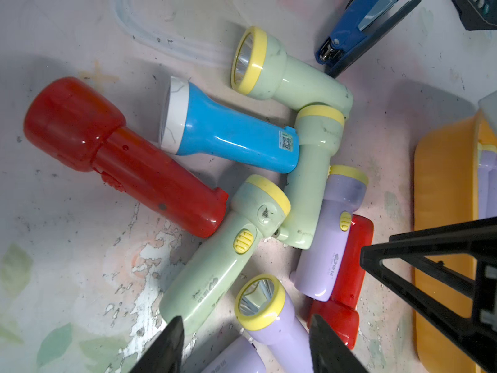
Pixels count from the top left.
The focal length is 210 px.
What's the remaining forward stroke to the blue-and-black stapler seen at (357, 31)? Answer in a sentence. The along-axis distance from the fingertips to the blue-and-black stapler seen at (357, 31) works out to 21.0 cm.
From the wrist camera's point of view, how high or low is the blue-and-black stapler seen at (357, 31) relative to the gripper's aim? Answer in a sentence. Looking through the wrist camera, the vertical separation between the gripper's forward line and the blue-and-black stapler seen at (357, 31) is 13.6 cm up.
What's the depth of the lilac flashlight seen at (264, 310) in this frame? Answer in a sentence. The depth of the lilac flashlight seen at (264, 310) is 16.0 cm.
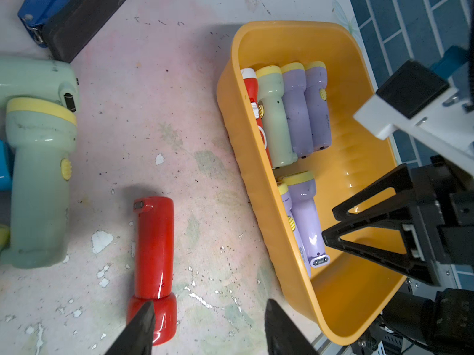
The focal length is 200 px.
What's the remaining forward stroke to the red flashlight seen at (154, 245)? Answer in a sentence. The along-axis distance from the fingertips to the red flashlight seen at (154, 245) works out to 7.8 cm.
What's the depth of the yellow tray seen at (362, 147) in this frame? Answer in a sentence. The depth of the yellow tray seen at (362, 147) is 33.1 cm.
